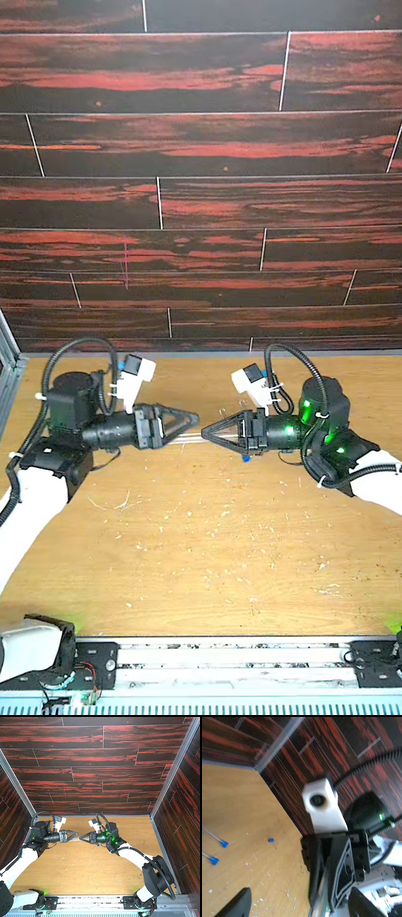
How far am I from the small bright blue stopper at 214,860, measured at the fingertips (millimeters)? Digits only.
319
